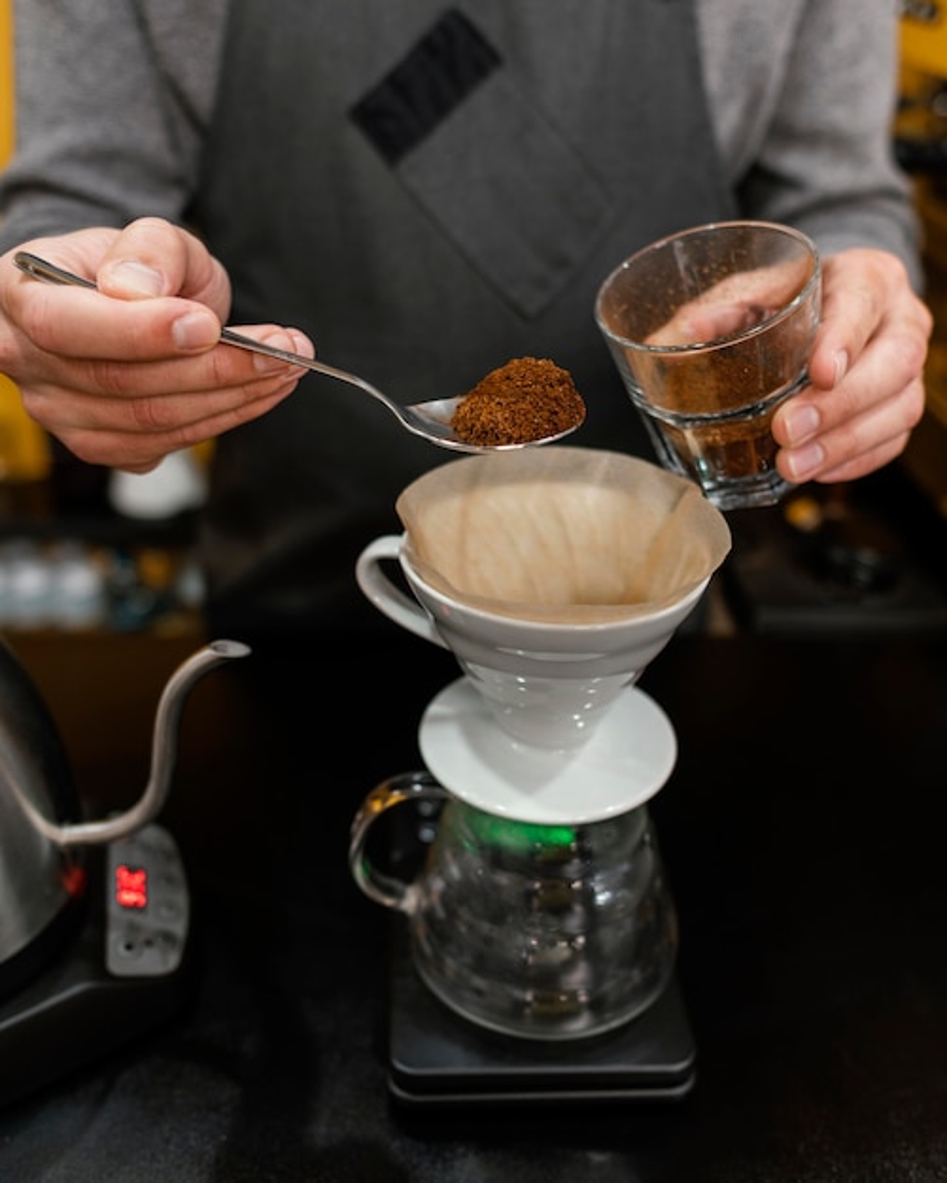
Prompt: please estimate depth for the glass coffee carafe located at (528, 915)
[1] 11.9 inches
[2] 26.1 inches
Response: 2

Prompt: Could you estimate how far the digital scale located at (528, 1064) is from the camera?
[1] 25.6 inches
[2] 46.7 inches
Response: 1

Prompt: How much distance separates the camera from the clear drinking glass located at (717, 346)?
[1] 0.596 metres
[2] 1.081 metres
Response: 1

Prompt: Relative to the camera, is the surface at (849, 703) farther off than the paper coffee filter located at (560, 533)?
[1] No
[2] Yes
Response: 2

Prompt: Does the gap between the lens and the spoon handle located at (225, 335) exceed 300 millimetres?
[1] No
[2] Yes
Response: 2

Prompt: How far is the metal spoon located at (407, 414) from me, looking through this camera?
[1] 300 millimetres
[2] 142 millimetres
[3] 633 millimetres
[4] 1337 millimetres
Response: 3

